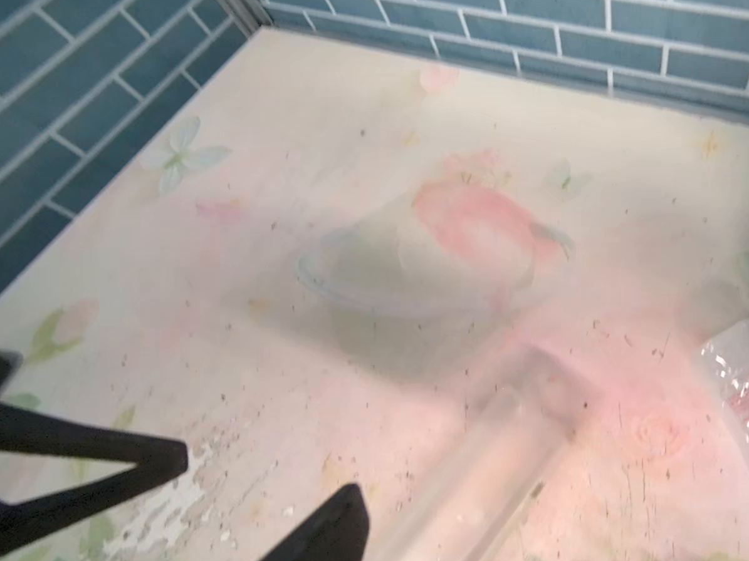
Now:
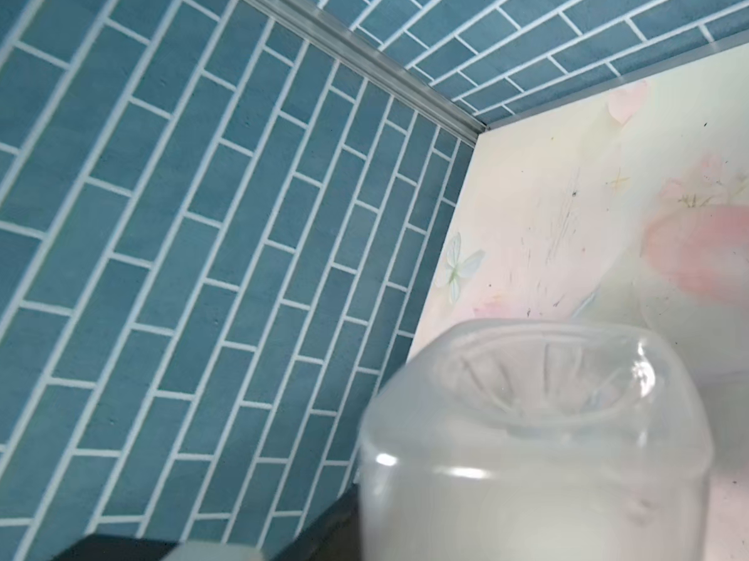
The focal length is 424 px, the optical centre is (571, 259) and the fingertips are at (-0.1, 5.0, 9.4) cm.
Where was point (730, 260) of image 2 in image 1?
[482, 230]
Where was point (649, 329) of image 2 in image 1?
[399, 266]
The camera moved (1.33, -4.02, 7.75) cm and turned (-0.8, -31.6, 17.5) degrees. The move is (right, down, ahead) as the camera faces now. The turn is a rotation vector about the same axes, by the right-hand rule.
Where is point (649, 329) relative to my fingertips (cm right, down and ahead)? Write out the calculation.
In image 1: (399, 266)
Lens distortion: small, but non-square pixels can throw off triangulation
Depth ≈ 34.6 cm
Right of the camera ≈ 6.3 cm
Down from the camera ≈ 5.3 cm
From the fingertips = (right, down, depth) - fingertips = (6.3, 5.3, 34.6) - (-0.1, 5.0, 9.4) = (6.4, 0.3, 25.2) cm
Would closing now pinch that exact spot? no
